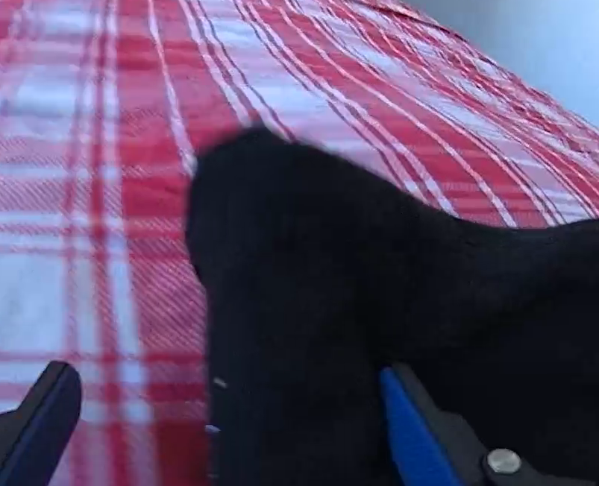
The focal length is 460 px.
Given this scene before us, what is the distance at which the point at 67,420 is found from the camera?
9.4 cm

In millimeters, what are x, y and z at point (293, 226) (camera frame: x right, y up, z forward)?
(-2, 5, 131)

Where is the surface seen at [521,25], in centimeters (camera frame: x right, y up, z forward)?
(99.3, 91.8, 165.2)

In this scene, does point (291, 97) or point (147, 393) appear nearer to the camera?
point (147, 393)

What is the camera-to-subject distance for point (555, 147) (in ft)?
1.353

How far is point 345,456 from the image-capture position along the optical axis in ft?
0.325

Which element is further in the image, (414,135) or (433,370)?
(414,135)

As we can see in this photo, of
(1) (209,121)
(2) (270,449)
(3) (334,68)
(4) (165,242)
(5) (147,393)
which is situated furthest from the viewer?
(3) (334,68)

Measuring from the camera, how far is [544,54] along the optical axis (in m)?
1.572

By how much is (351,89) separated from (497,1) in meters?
1.910

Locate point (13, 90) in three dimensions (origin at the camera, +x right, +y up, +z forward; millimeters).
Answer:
(-172, 96, 229)

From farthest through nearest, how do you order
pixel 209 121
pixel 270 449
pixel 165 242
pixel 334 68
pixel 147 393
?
pixel 334 68, pixel 209 121, pixel 165 242, pixel 147 393, pixel 270 449

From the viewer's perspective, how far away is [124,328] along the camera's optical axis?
145mm

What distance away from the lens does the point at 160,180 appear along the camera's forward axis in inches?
8.05

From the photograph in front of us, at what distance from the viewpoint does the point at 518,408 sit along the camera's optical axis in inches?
5.56

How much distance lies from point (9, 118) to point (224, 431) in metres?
0.211

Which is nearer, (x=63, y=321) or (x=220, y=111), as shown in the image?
(x=63, y=321)

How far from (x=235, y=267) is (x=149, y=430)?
5.6 centimetres

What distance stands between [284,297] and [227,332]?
0.70 inches

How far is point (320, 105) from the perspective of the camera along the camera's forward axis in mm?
295

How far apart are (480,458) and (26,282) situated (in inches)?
5.87

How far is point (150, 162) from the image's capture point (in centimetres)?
21.4

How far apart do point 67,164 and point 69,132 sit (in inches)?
1.23
